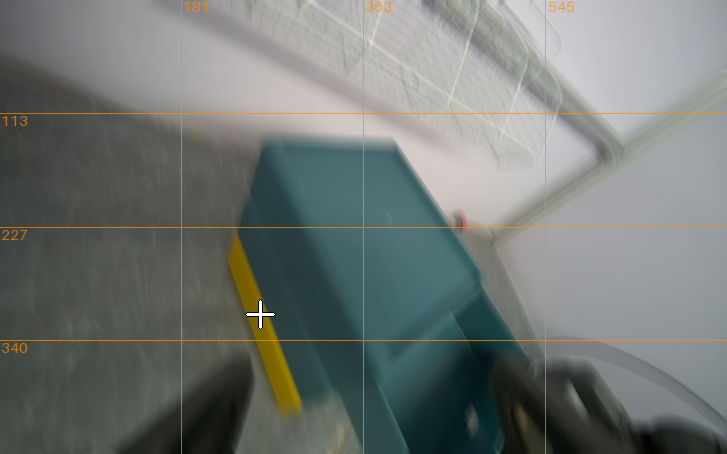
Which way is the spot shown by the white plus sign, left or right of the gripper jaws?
left
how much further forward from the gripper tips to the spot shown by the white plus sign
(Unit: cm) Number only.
15.8
